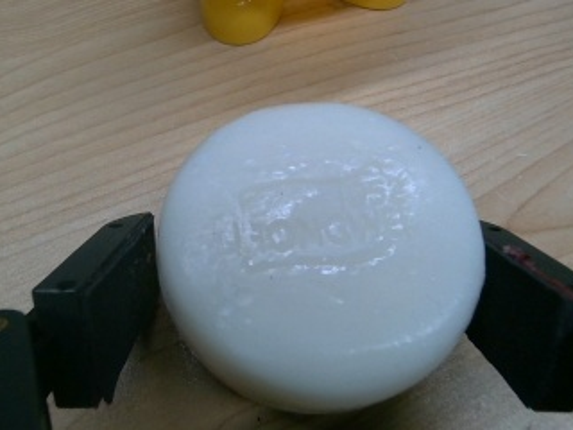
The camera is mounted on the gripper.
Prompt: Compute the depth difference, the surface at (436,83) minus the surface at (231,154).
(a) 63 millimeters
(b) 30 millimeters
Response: (a)

